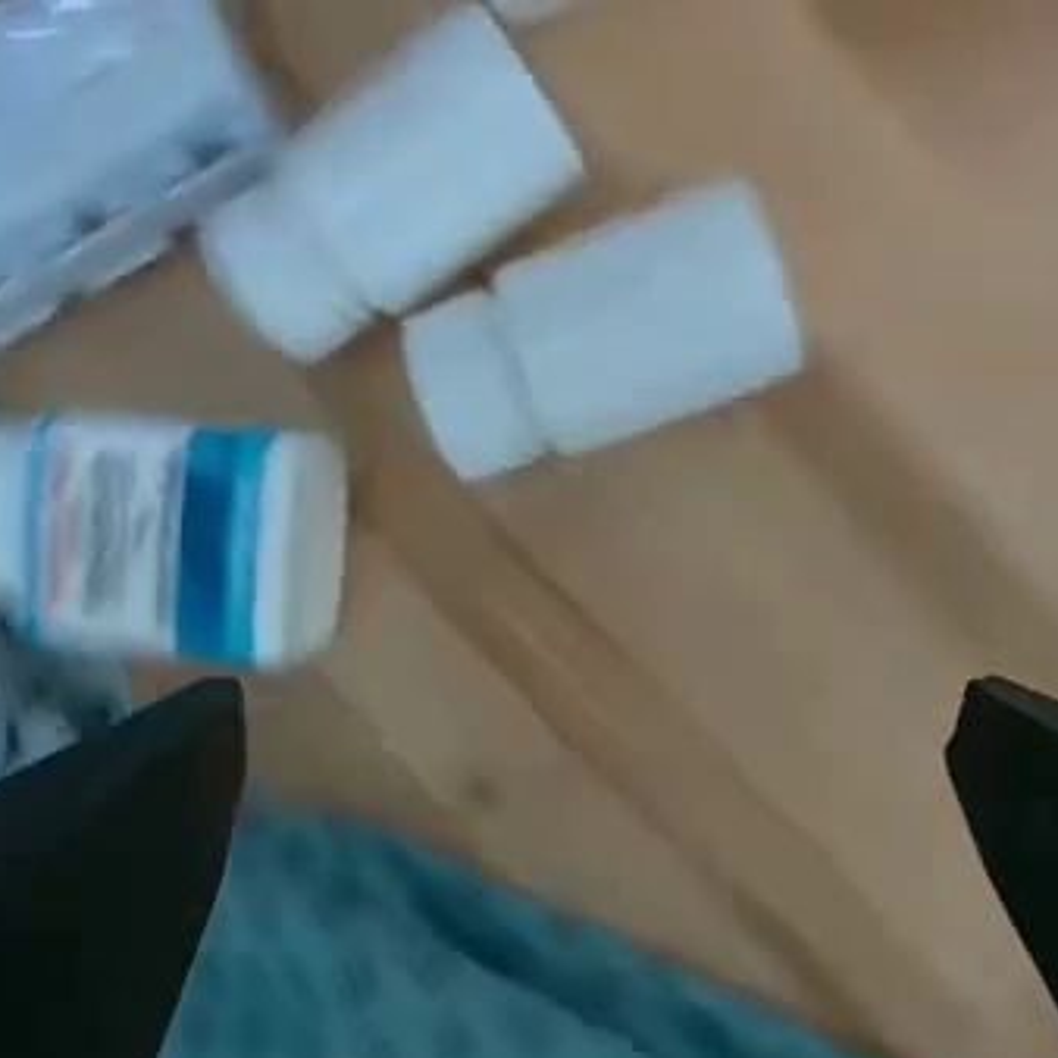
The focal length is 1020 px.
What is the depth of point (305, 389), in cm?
23.3
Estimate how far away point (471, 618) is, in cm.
23.1
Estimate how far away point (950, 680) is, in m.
0.21
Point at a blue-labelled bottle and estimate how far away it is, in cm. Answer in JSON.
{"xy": [126, 536], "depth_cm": 20.3}
